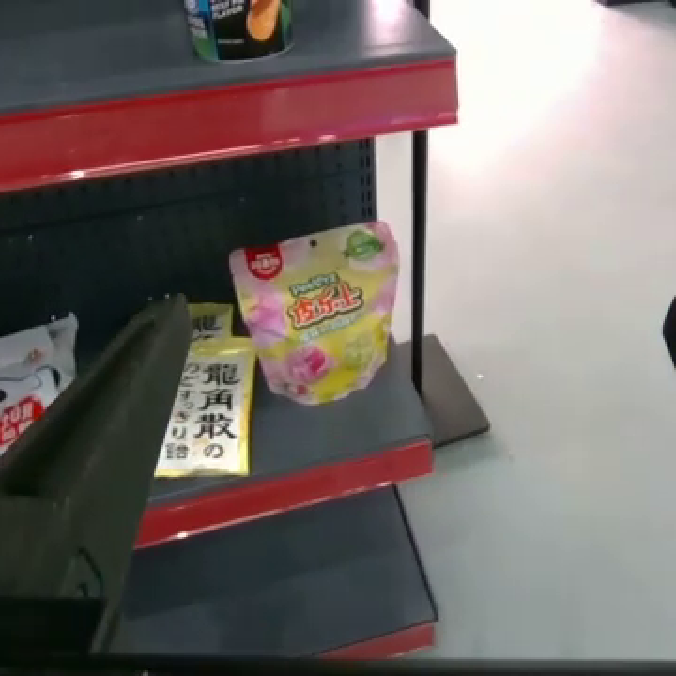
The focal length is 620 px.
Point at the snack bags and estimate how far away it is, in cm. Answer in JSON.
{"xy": [318, 308], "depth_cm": 65.1}
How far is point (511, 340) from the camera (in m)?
1.563
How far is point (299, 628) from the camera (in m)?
0.980
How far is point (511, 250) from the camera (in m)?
1.792
